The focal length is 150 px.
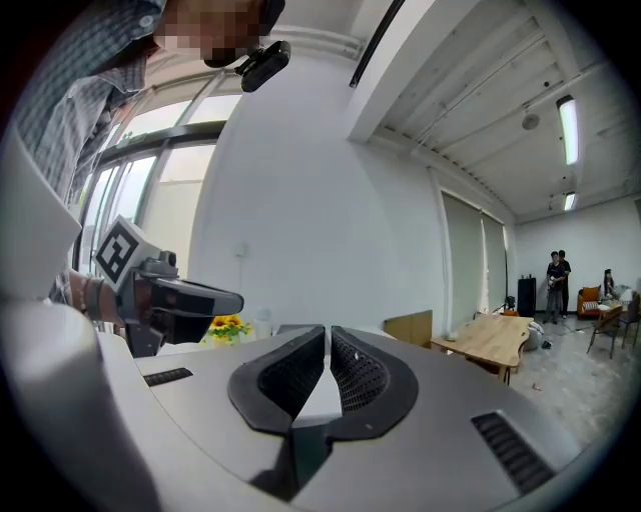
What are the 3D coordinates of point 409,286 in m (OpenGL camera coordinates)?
(0.742, -0.286, -1.239)

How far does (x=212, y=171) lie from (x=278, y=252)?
84.2 cm

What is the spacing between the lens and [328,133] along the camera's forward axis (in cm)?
120.9

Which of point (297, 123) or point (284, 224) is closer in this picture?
point (284, 224)

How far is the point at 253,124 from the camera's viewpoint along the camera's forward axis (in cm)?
104.1

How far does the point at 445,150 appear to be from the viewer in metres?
1.390

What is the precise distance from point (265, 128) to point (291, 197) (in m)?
0.759

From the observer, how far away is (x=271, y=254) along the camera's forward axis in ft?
3.227

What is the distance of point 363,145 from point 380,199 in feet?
2.003

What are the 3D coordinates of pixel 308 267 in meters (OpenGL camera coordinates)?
(-0.116, -0.090, -1.035)

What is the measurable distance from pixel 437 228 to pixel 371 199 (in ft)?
2.894

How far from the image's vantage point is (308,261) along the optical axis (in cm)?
104.0

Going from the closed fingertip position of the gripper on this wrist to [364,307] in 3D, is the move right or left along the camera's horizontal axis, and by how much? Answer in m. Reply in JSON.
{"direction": "right", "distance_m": 0.299}

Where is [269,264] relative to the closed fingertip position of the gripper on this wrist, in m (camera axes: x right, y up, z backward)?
(-0.366, -0.014, -0.867)

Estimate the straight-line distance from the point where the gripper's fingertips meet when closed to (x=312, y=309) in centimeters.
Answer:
96.4

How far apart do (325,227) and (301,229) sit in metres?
0.169

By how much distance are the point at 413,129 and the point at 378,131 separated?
0.451 m

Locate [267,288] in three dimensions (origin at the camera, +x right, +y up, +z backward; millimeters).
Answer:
(-383, -226, -952)

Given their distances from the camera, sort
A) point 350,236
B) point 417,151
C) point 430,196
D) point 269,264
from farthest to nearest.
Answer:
point 430,196, point 417,151, point 350,236, point 269,264

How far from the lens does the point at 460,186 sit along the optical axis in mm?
1726

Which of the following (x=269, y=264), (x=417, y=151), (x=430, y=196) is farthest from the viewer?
(x=430, y=196)

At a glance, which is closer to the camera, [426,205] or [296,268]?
[296,268]

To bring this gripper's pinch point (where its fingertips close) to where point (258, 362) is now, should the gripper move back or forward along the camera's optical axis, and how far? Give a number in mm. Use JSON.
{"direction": "back", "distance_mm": 52}

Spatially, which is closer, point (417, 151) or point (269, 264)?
point (269, 264)

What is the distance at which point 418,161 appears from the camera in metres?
1.481

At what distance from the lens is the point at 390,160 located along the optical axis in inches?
53.70

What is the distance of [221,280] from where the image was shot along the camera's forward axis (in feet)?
2.894
